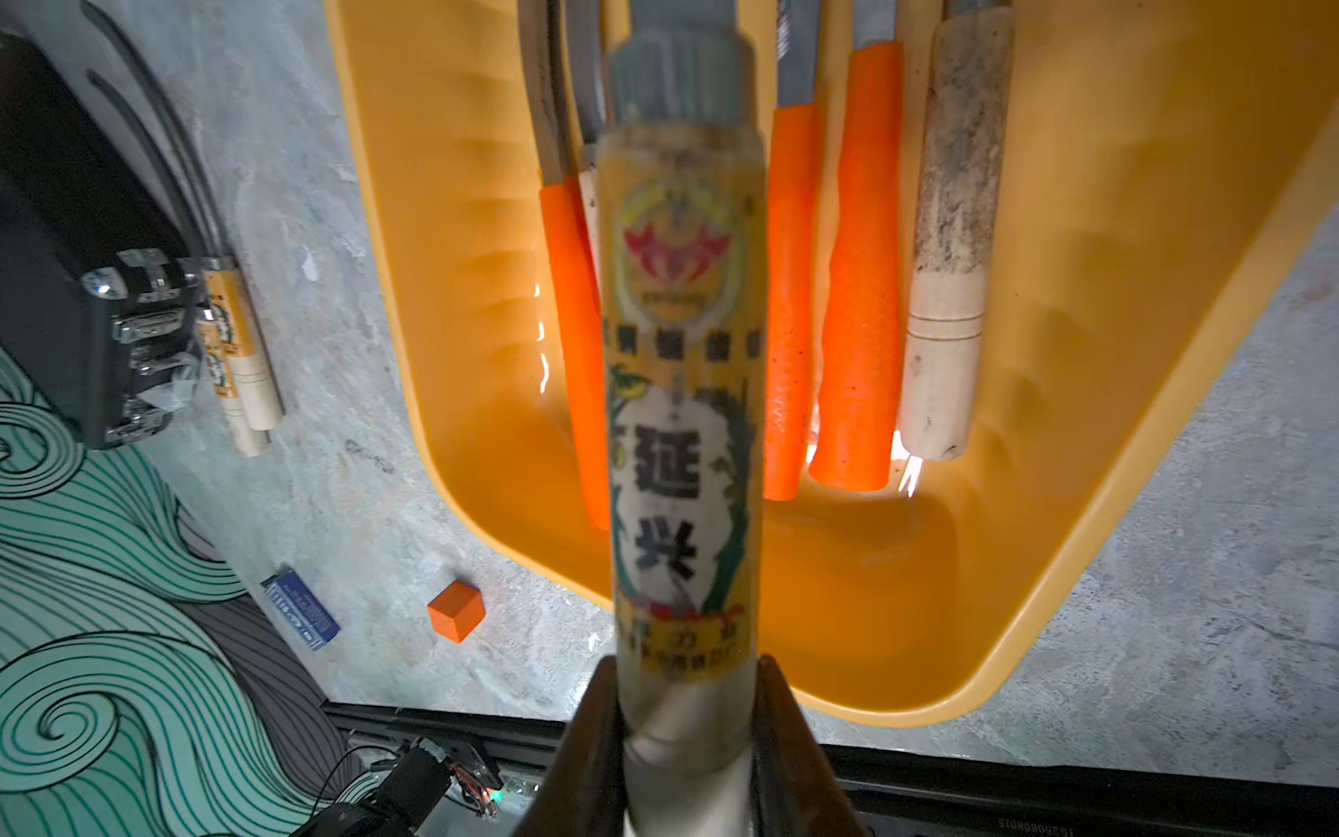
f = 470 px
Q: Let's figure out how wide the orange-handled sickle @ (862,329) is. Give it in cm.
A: 2.2 cm.
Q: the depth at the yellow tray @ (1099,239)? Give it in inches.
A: 5.3 in.
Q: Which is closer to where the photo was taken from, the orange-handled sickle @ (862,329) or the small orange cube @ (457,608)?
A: The orange-handled sickle.
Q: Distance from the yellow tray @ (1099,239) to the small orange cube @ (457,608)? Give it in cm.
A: 43.5 cm.
